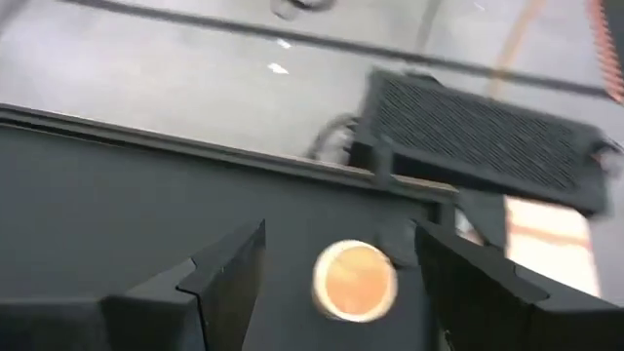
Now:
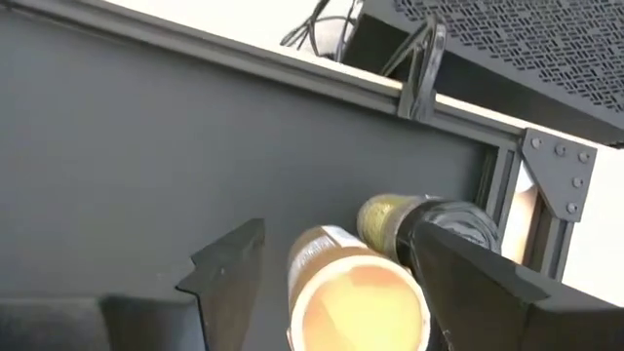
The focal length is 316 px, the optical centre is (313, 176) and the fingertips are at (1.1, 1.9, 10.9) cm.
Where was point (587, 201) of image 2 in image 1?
[514, 235]
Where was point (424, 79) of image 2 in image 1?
[382, 166]
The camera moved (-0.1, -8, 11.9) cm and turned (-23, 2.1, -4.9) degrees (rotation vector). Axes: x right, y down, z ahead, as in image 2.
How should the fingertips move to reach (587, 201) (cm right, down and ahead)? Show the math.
Match in image 1: (514, 235)
Lens distortion: small
With the camera's turn undone = (514, 235) rotated by (23, -2.1, 4.9) degrees = (497, 123)
Parallax in x = 497 - 587 = -90 px
Pixels from centre = 497 - 313 = 184 px
Depth = (focal length * move right - pixels from centre * move ahead) / parallax = (316 * (-0.1) - 184 * 11.9) / (-90) = (-31.6 - 2189.6) / (-90) = -2221.2 / (-90) = 24.7 cm
Right of the camera: about 21.7 cm
Down from the camera: about 1.9 cm
Offset = (right, down, depth) - fingertips = (21.7, 1.9, 24.7) - (1.1, 1.9, 10.9) = (20.6, 0.0, 13.8) cm
Between the fingers? no
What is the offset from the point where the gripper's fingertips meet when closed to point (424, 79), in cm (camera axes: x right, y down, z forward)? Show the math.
Match in image 1: (382, 166)
Lens distortion: small
With the camera's turn undone = (382, 166) rotated by (23, -2.1, 4.9) degrees = (382, 37)
Parallax in x = 382 - 424 = -42 px
Pixels from centre = 382 - 313 = 69 px
Depth = (focal length * move right - pixels from centre * move ahead) / parallax = (316 * (-0.1) - 69 * 11.9) / (-42) = (-31.6 - 821.1) / (-42) = -852.7 / (-42) = 20.3 cm
Right of the camera = (x - centre x) * depth / focal length = (424 - 313) * 20.3 / 316 = 7.1 cm
Down from the camera = (y - centre y) * depth / focal length = (79 - 176) * 20.3 / 316 = -6.2 cm
Offset = (right, down, depth) - fingertips = (7.1, -6.2, 20.3) - (1.1, 1.9, 10.9) = (6.0, -8.1, 9.4) cm
Between the fingers? no
